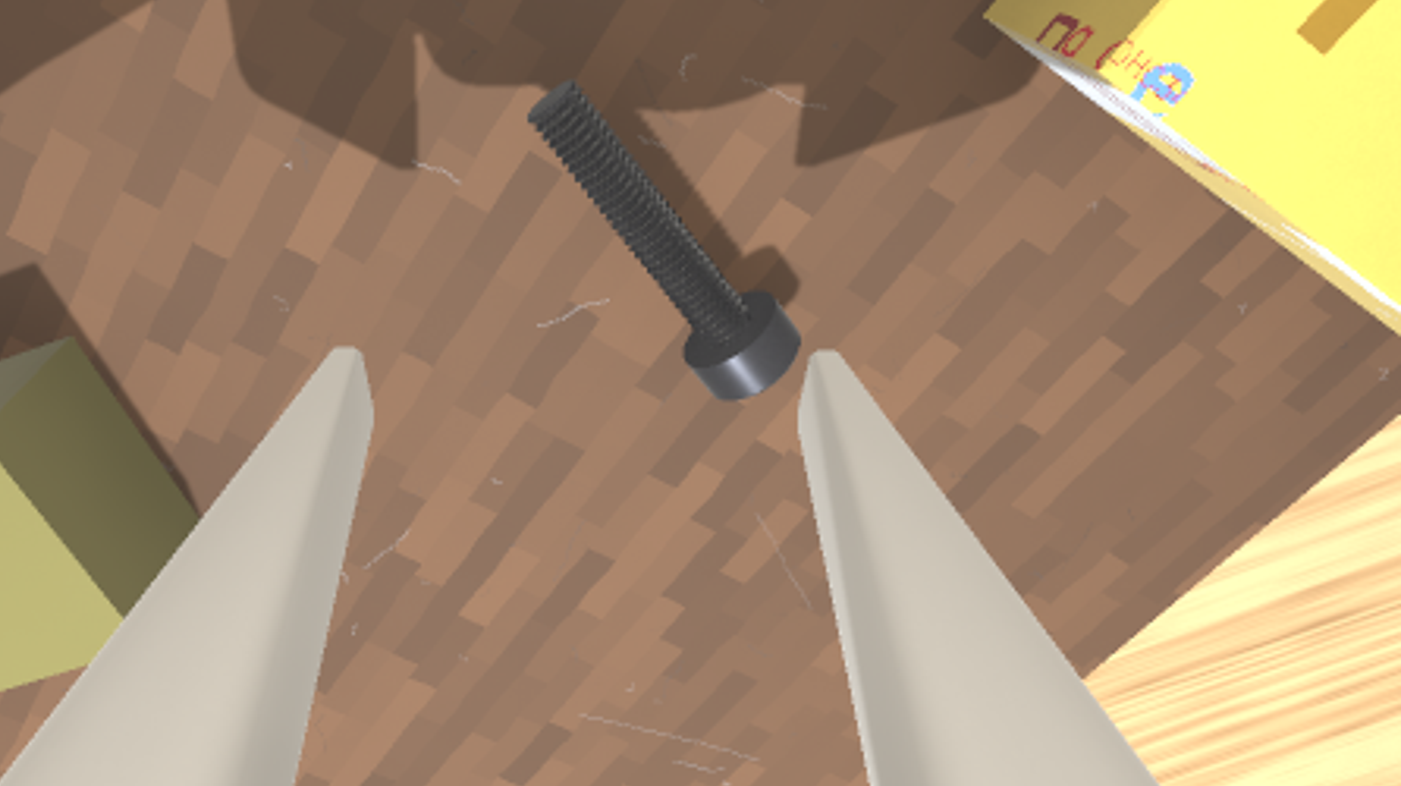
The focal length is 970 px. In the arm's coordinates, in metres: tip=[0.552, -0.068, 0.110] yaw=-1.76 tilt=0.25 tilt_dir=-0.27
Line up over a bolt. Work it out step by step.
Bolt: at (727, 325)
Where the gripper would land: (581, 248)
Gap right in the image ~ 0.028 m
Gap up in the image ~ -0.010 m
Image right, in the arm's axes = (cos(yaw), sin(yaw)) = (cos(-1.76), sin(-1.76)) = (-0.188, -0.982)
Image up, in the arm's axes = (-sin(yaw), cos(yaw)) = (0.982, -0.188)
Move = gap right * image right + gap up * image up = 0.028 * (-0.188, -0.982) + (-0.010) * (0.982, -0.188) = (-0.015, -0.026) m
New position = tip + move = (0.552, -0.068) + (-0.015, -0.026) = (0.537, -0.094) m
Distance to move = sqrt((-0.015)**2 + (-0.026)**2) = 0.030 m
Lined up before the move (within 0.02 m)? 0.030 >= 0.02, so no
